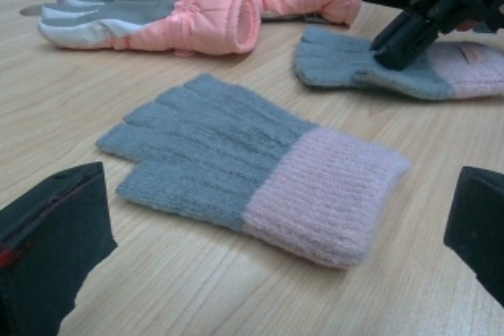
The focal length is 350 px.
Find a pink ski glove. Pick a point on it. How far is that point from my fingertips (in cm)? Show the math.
Where the fingertips would meet: at (275, 187), depth ≈ 11.4 cm
Pink ski glove: at (179, 13), depth ≈ 27.9 cm
Forward = object depth - fingertip depth = 27.9 - 11.4 = 16.5 cm
Right of the fingertips ≈ -6.3 cm
Down from the fingertips ≈ -13.1 cm
Straight-line distance = √(forward² + right² + down²) = √(16.5² + (-6.3)² + (-13.1)²) = 22.0 cm
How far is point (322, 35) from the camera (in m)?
0.311
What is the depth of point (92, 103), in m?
0.241
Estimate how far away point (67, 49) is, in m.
0.310
